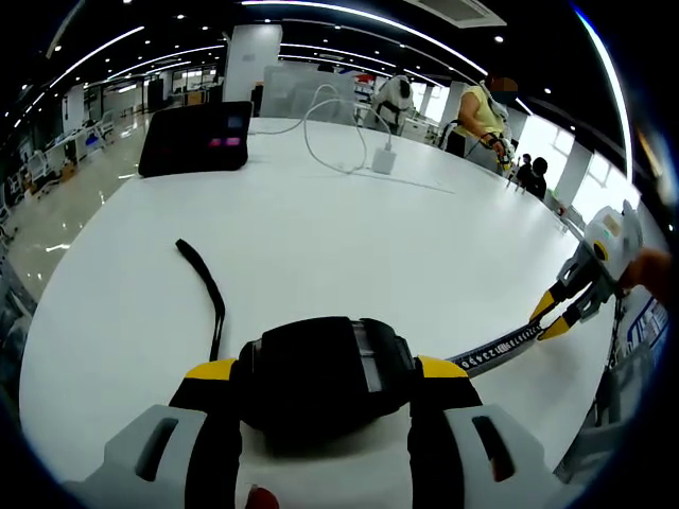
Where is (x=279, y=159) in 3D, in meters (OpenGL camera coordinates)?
(-0.114, 0.208, -0.436)

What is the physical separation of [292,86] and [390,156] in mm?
768

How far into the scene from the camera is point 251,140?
1.737ft

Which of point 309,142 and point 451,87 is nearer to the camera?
point 309,142

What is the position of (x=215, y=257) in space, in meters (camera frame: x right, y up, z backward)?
(-0.123, 0.000, -0.214)

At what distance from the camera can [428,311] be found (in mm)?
211

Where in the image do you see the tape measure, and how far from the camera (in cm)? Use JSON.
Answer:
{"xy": [324, 371], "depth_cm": 7.1}

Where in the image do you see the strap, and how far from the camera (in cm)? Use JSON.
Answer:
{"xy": [210, 285], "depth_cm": 17.9}

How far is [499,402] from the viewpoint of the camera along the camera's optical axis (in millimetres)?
136

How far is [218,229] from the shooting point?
0.805 feet

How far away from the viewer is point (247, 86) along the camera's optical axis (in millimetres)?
3106

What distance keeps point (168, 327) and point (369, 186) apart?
38.8 centimetres

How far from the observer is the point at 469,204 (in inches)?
19.08

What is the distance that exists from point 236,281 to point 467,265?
30.0 centimetres

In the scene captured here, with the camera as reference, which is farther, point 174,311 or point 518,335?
point 518,335

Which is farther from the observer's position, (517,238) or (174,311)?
(517,238)

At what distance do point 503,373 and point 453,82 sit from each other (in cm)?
683.5

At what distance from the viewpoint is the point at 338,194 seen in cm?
35.8

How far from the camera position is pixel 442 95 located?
443.0 centimetres
